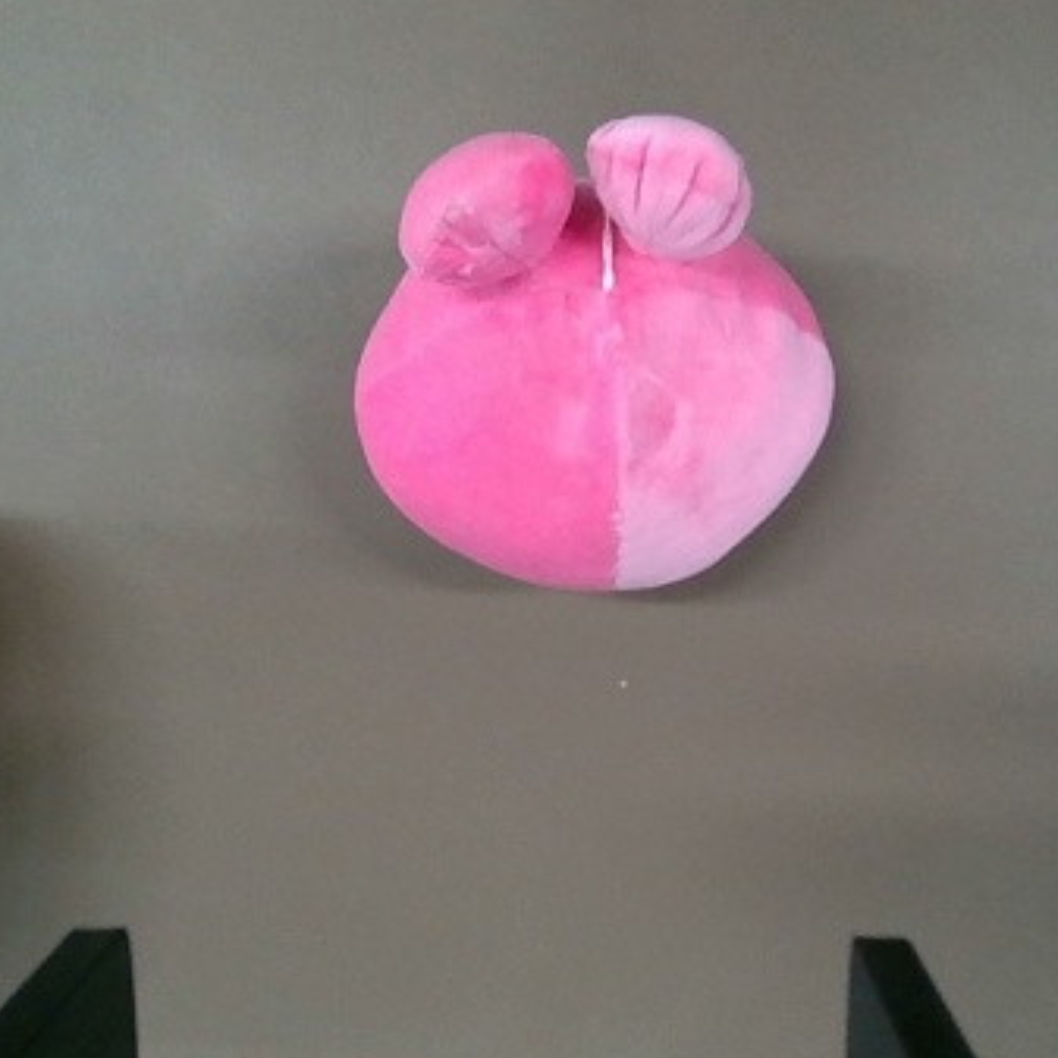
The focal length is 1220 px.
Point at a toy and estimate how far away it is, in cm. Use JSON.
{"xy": [594, 381], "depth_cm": 41.9}
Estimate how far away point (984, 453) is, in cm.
55.9
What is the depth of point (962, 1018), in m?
0.591
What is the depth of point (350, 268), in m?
0.555
